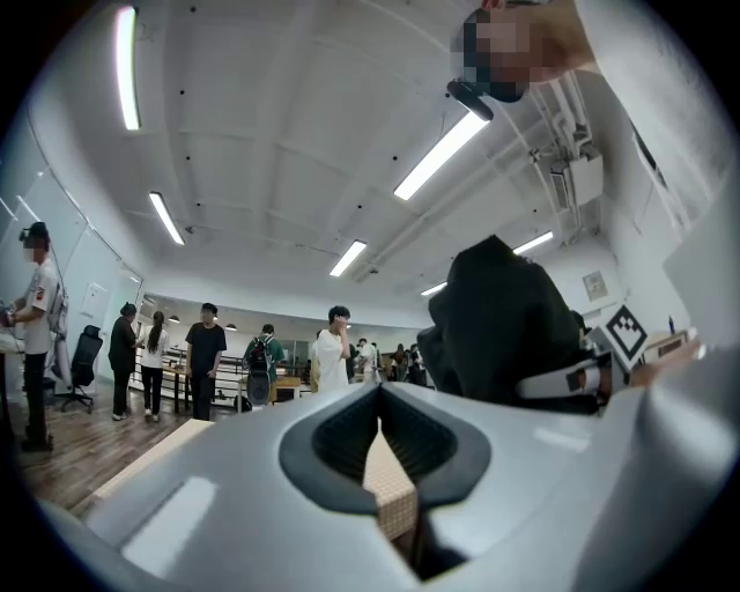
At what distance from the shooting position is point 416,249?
3.681 metres

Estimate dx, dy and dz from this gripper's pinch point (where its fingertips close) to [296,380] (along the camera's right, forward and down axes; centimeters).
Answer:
(-126.9, 247.1, 136.9)

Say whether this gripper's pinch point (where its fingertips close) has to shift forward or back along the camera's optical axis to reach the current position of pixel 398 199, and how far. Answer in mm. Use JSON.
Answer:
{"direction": "forward", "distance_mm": 2461}

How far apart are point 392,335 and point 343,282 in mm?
2588

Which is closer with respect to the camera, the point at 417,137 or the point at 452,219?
the point at 417,137

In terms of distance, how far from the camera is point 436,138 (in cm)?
169.4

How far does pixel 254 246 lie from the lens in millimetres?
3608

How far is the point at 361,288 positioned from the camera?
16.127ft

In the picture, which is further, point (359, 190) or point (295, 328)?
point (295, 328)

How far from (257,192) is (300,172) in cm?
85.3

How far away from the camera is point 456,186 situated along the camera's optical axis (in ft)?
7.277

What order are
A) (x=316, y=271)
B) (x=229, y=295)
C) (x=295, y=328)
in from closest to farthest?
(x=229, y=295) < (x=316, y=271) < (x=295, y=328)

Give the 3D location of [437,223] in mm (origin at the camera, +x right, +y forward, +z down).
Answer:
(1129, 2820, -1250)

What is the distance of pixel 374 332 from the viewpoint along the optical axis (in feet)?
18.970

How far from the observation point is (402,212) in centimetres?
288.1

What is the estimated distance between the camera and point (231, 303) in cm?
315.5

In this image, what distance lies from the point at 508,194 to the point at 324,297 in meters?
4.388

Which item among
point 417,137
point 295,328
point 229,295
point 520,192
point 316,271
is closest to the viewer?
point 417,137

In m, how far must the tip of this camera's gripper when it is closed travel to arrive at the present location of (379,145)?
2.623

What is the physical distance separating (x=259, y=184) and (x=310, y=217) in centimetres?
107.5

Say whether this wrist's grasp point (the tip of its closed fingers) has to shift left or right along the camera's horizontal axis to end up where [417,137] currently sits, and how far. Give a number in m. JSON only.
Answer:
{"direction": "right", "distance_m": 0.557}

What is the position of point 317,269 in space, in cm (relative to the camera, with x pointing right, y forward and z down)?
(-143.8, 437.9, -65.4)

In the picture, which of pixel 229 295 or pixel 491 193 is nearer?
pixel 491 193

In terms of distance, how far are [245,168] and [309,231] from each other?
1.689 meters

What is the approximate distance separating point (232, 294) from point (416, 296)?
17.396ft

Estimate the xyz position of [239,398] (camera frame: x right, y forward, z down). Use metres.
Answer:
(-1.908, 1.929, 1.485)

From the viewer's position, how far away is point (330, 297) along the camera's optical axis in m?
4.374
